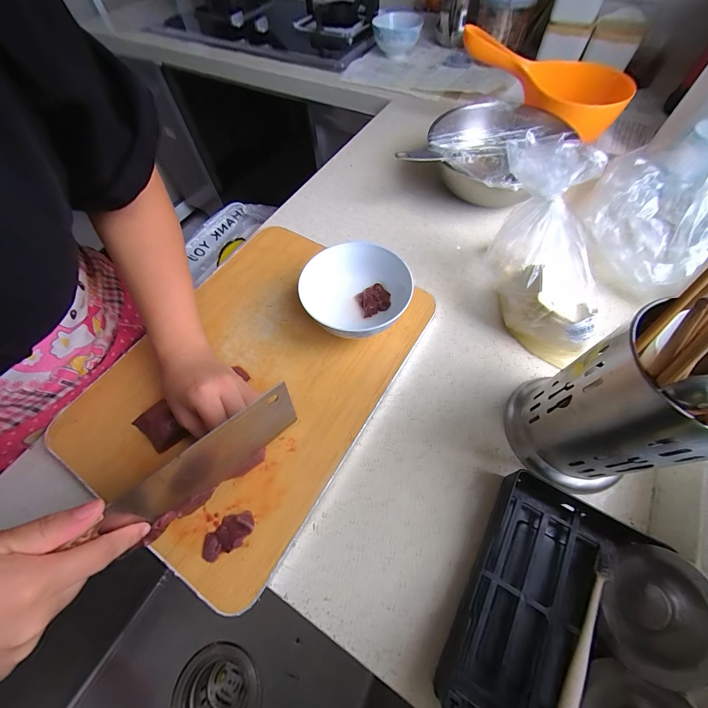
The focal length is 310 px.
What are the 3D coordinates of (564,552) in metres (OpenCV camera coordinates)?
(0.188, 0.177, 0.273)

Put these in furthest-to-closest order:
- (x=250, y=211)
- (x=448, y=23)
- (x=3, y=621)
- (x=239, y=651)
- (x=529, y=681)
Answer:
(x=448, y=23), (x=250, y=211), (x=239, y=651), (x=529, y=681), (x=3, y=621)

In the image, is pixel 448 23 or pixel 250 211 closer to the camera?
pixel 250 211

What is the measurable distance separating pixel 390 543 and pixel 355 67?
1044mm

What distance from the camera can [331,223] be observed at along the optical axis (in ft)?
1.63

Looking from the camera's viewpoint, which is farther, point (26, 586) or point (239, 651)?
point (239, 651)

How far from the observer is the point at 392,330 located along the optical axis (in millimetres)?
376

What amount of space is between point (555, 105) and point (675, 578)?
0.63 meters

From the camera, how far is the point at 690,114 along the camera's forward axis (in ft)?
1.59

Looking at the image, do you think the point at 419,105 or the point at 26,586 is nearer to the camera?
the point at 26,586

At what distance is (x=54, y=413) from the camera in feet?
1.10

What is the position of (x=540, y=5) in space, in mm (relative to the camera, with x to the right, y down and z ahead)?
(435, -810, 710)

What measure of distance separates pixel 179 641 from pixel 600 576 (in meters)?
0.62

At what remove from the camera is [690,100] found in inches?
18.93

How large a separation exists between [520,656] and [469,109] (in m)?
0.70

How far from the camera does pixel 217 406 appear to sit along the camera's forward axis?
278mm

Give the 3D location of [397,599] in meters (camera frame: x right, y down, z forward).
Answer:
(0.038, 0.214, 0.267)

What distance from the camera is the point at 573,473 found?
287 mm

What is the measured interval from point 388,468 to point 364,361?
0.394 feet

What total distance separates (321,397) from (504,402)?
0.21 metres

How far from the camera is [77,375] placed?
33.7cm

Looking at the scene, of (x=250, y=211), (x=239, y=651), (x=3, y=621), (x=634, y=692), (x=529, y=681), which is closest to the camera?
(x=3, y=621)

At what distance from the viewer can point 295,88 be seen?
2.681ft
